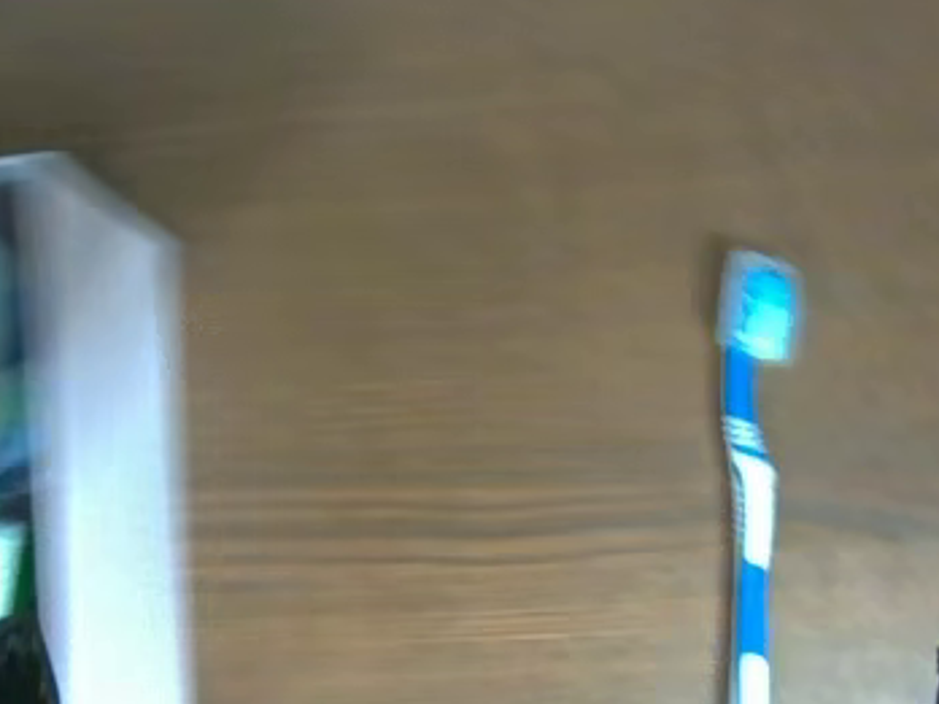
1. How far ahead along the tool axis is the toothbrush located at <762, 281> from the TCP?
23.5 centimetres
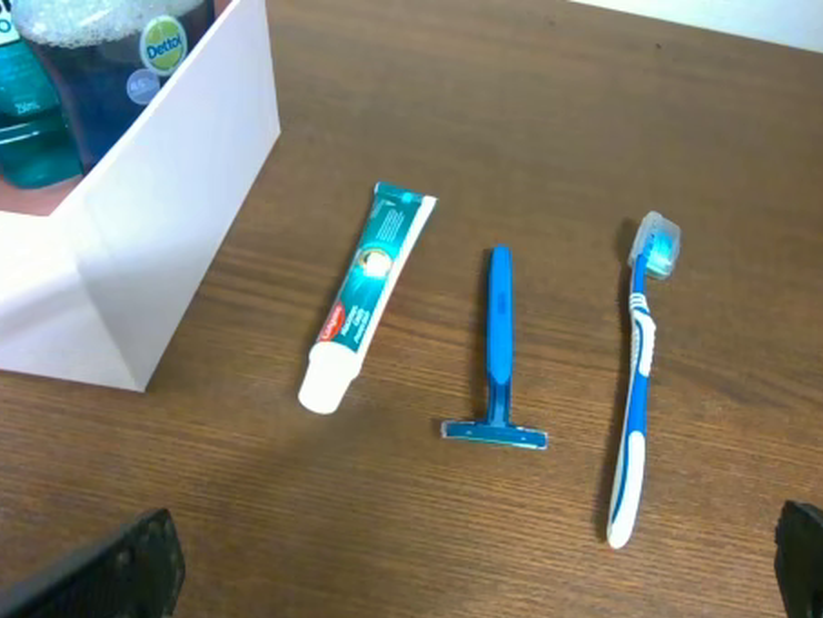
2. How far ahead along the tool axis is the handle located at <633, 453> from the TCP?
12.7 centimetres
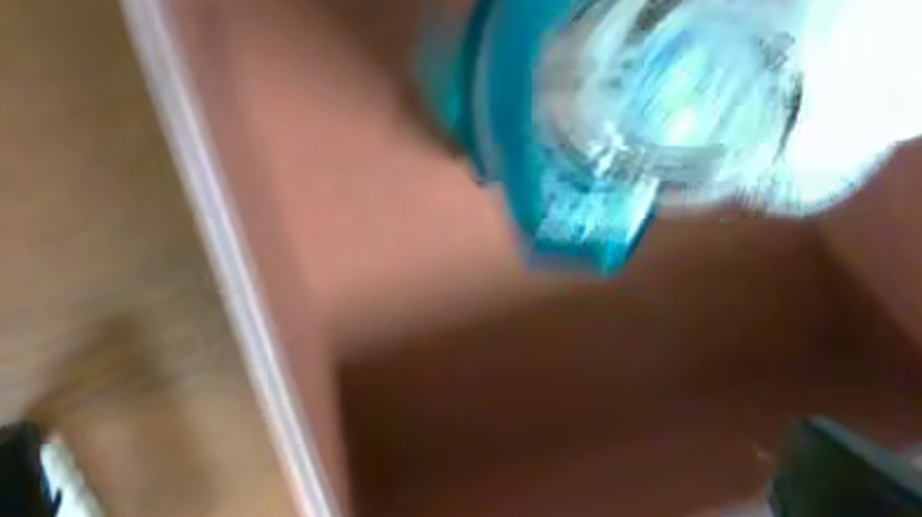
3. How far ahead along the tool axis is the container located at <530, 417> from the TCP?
15.8 centimetres
